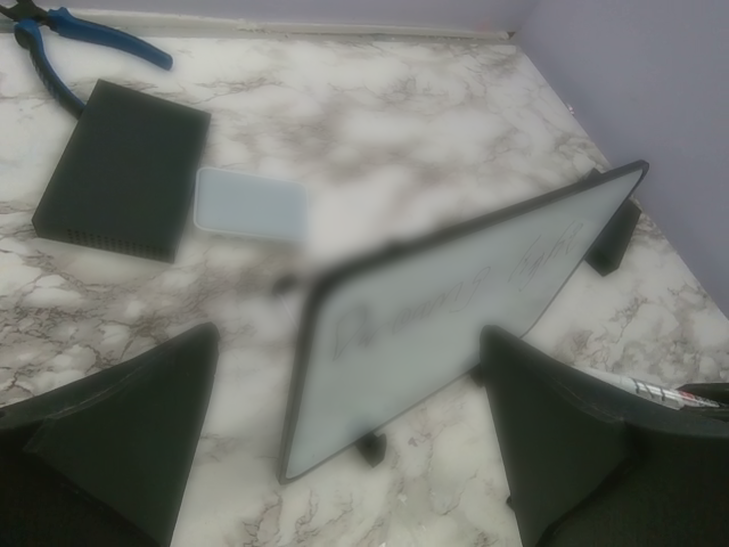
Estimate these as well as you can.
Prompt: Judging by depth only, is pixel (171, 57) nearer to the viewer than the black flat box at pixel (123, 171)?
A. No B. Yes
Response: A. No

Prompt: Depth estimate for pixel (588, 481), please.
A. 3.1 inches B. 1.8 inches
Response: A. 3.1 inches

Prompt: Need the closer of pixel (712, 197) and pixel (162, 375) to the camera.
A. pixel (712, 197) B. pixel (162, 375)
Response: B. pixel (162, 375)

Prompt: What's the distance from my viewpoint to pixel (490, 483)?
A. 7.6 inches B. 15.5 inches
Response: B. 15.5 inches

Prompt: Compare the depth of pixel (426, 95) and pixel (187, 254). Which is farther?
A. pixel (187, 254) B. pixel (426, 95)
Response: B. pixel (426, 95)

